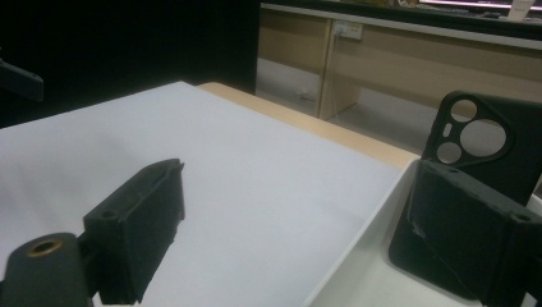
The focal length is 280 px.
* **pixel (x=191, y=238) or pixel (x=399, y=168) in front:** pixel (x=191, y=238)
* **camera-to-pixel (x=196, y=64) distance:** 1.611 metres
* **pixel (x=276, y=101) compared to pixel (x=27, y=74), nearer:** pixel (x=27, y=74)
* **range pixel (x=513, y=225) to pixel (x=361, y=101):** 2.412 metres
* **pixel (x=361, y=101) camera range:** 2.320 metres
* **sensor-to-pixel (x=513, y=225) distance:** 0.060 metres
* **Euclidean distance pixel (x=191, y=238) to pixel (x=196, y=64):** 1.504 metres
